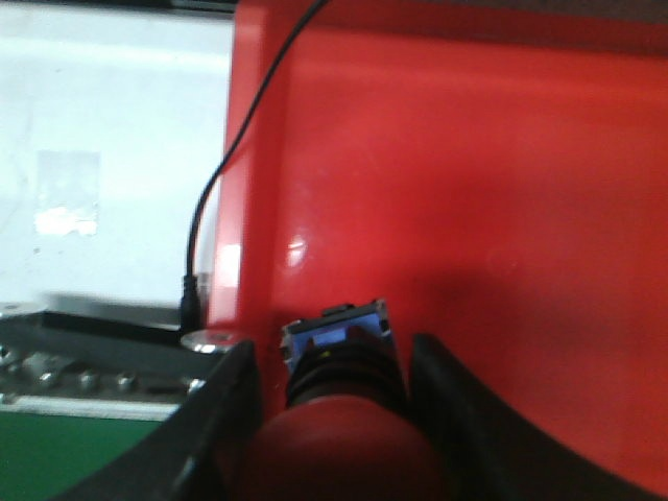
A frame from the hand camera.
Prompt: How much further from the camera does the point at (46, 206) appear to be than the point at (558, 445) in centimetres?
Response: About 18.2 cm.

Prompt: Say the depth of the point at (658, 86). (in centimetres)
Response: About 25.4 cm.

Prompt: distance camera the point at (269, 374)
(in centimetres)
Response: About 25.3 cm.

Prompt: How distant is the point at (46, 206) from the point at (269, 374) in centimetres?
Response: About 13.7 cm.

